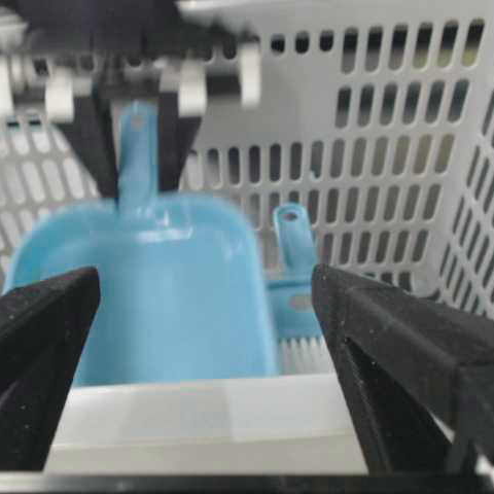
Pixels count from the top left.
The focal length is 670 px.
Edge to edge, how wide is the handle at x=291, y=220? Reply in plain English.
Approximately 0.8 in.
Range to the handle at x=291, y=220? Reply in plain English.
About 17.4 in.
